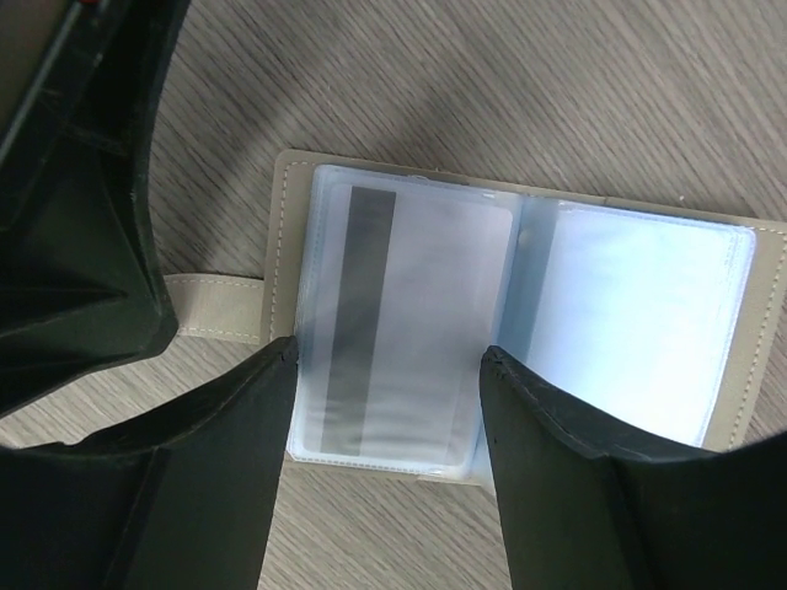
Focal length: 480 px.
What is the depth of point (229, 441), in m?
0.089
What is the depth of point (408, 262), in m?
0.144
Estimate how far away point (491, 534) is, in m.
0.177
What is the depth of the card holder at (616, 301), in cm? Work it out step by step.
Real size ≈ 14.2 cm
Opposite edges: (298, 310), (723, 367)
Apparent size = √((723 − 298)² + (367 − 310)²) = 429 px
Depth = focal length × real size / apparent size = 480 × 14.2 / 429 = 15.9 cm
